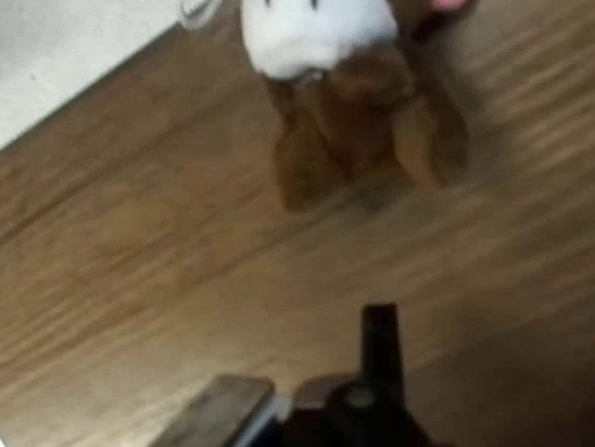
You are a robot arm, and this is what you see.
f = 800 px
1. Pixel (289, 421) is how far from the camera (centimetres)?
Around 12.2 centimetres.
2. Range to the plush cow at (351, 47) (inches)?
The plush cow at (351, 47) sits about 6.4 inches away.
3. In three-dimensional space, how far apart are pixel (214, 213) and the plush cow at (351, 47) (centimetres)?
Somewhere around 7.5 centimetres.
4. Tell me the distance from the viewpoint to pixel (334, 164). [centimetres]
I'd estimate 17.6 centimetres.
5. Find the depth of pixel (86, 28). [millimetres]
It's about 1077 millimetres away.
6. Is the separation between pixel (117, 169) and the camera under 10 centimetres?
No.
